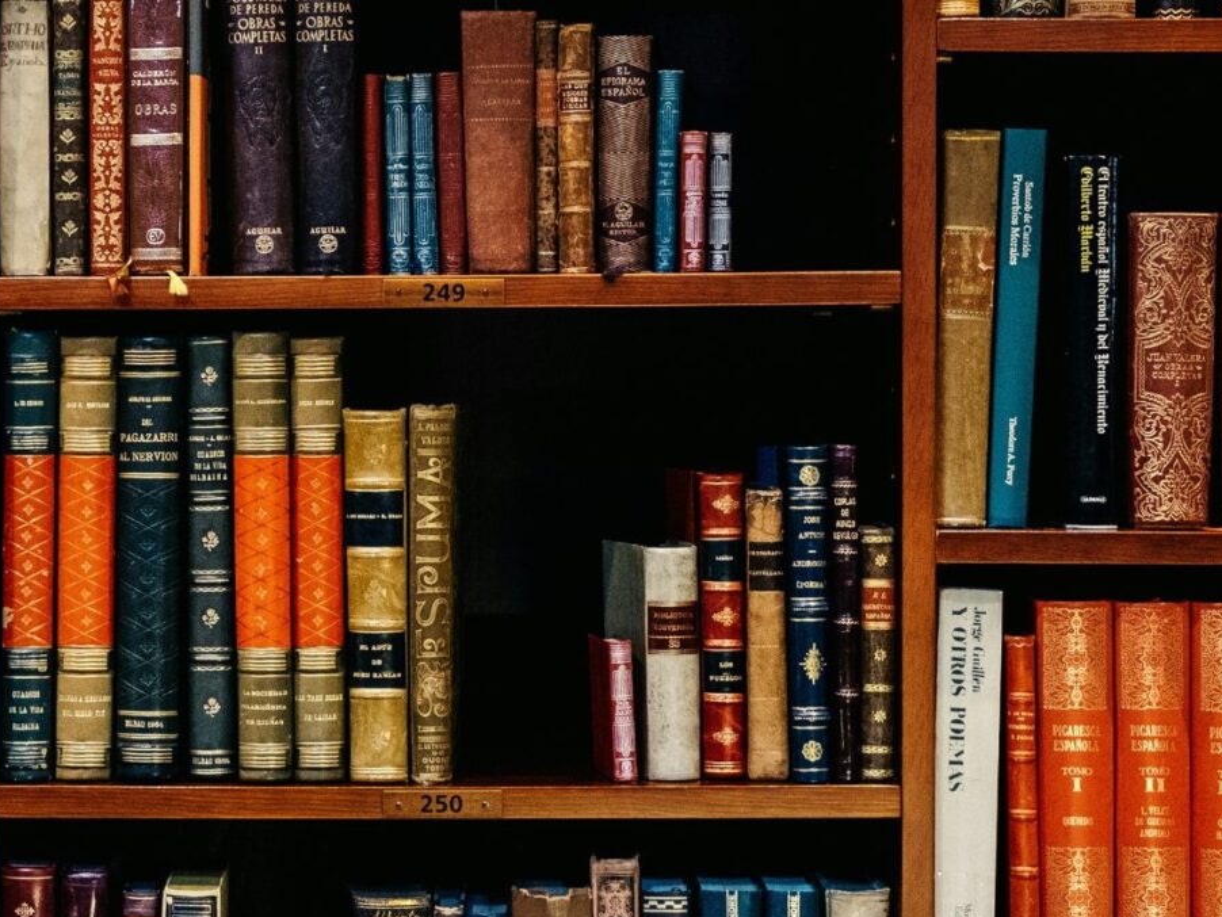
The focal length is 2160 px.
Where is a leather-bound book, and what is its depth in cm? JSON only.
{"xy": [26, 554], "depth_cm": 114.5}
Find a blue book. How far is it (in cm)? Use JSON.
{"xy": [1016, 327], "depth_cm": 114.3}
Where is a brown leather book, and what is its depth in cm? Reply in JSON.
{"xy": [1171, 366], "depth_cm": 113.9}
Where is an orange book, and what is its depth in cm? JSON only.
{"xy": [1076, 775], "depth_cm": 114.4}
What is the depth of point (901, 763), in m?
1.153
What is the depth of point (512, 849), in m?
1.373
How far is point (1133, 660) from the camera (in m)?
1.143
